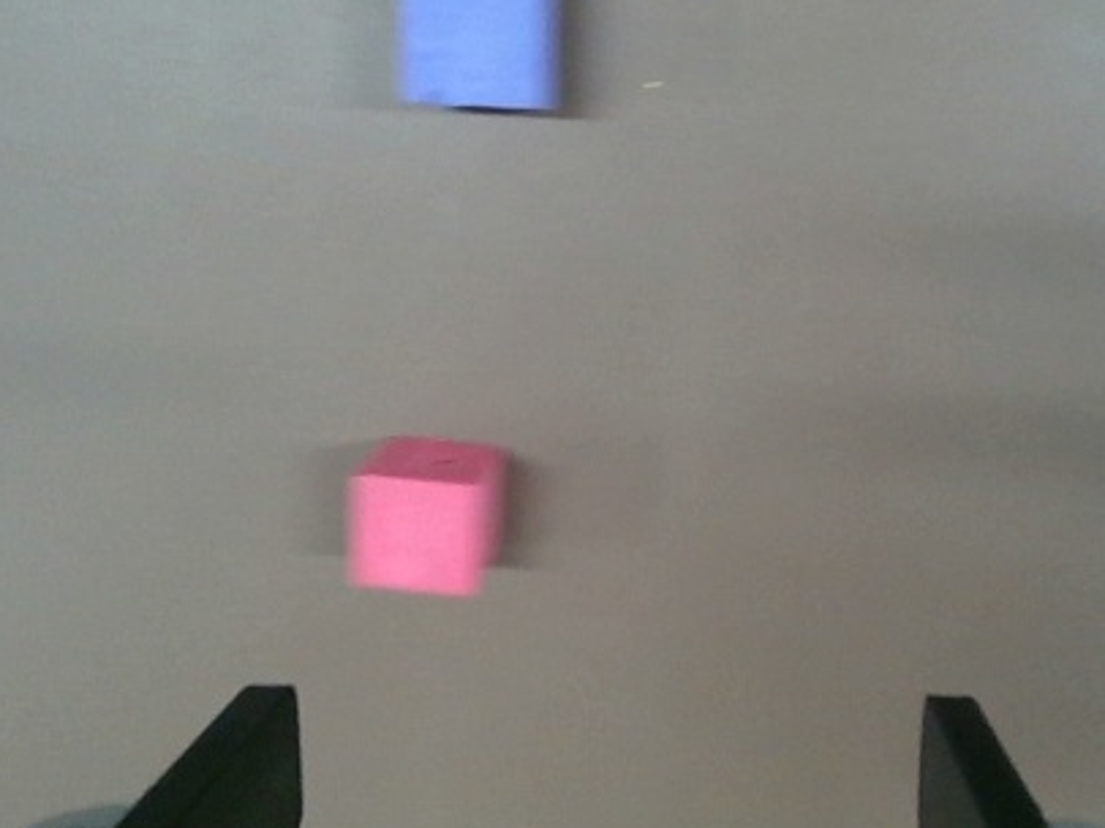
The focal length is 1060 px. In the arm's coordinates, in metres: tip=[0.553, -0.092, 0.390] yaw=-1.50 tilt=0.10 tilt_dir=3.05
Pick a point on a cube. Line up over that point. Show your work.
Cube: at (480, 28)
Going straight down, the gripper lands at: (671, 332)
Error right in the image: about -0.081 m
Error up in the image: about 0.147 m
Image right, in the arm's axes = (cos(yaw), sin(yaw)) = (cos(-1.50), sin(-1.50)) = (0.071, -0.997)
Image up, in the arm's axes = (-sin(yaw), cos(yaw)) = (0.997, 0.071)
Move = error right * image right + error up * image up = -0.081 * (0.071, -0.997) + 0.147 * (0.997, 0.071) = (0.141, 0.091) m
New position = tip + move = (0.553, -0.092) + (0.141, 0.091) = (0.694, -0.001) m
Distance to move = sqrt(0.141^2 + 0.091^2) = 0.168 m
Lined up before moving (within 0.02 m)? 0.168 >= 0.02, so no
